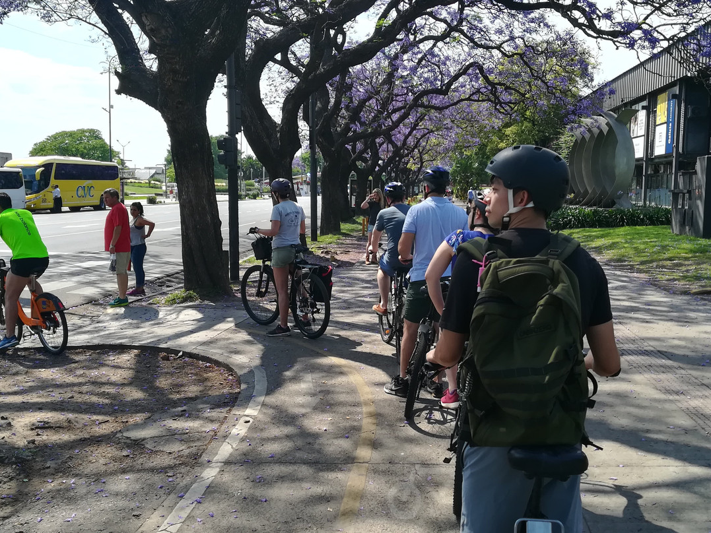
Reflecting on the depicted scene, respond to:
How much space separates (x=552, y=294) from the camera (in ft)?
6.36

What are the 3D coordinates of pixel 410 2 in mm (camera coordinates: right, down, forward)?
(1241, -5973, 16031)

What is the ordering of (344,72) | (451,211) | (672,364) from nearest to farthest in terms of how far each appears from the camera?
(451,211)
(672,364)
(344,72)

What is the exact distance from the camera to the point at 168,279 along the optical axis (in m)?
14.2

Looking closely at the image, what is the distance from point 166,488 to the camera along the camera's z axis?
13.8 ft

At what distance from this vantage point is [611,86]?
4840cm

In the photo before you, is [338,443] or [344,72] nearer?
[338,443]

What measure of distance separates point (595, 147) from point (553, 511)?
36696mm

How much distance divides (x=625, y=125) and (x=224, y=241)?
826 inches

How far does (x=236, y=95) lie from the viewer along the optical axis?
42.2 ft

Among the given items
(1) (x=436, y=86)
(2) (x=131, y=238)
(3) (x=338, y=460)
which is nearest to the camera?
(3) (x=338, y=460)

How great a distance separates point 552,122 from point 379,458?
135 feet

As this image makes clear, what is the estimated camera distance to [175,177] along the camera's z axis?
36.2ft

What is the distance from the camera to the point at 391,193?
22.4ft

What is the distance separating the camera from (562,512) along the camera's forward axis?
6.95 ft

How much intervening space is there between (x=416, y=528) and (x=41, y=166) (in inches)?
1655

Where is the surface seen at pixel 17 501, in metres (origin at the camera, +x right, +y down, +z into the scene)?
(-1.94, 1.35, 4.07)

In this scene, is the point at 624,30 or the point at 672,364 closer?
the point at 672,364

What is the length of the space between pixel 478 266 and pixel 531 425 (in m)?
0.52

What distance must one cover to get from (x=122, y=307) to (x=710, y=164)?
622 inches

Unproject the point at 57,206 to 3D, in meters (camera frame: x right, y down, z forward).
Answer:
(-17.65, -3.54, 41.98)

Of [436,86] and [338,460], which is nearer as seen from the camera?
[338,460]

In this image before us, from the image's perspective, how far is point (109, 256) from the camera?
17.6 metres
